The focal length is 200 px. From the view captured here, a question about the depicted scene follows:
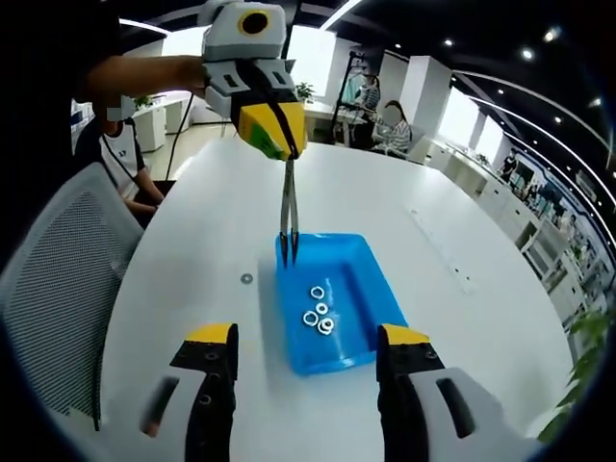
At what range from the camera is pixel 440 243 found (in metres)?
0.400

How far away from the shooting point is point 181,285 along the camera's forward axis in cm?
22.4

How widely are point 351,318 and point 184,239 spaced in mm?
276

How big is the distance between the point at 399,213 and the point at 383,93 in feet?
13.894

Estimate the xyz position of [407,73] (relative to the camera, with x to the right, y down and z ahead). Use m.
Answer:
(2.079, -3.412, 2.881)

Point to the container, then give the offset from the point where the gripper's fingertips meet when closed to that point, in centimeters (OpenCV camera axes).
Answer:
(370, 288), offset (7.5, 0.6, 12.3)

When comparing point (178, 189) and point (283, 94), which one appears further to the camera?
point (178, 189)

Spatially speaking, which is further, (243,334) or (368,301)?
(368,301)

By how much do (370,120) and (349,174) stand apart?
2.051m

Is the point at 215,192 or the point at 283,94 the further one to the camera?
the point at 215,192

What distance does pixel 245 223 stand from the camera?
1.112 ft

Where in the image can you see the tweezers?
(290,207)

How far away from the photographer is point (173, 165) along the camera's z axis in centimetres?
203.1

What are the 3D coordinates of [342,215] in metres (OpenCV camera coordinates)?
(0.068, -0.042, 0.408)

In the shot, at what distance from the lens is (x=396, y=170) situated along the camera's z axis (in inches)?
28.83

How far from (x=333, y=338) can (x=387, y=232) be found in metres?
0.255

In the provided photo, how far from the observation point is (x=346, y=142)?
2.246m

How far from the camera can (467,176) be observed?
2358 millimetres

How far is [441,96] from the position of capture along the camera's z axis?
2.827 meters

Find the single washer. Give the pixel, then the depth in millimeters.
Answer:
(247, 280), 255 millimeters
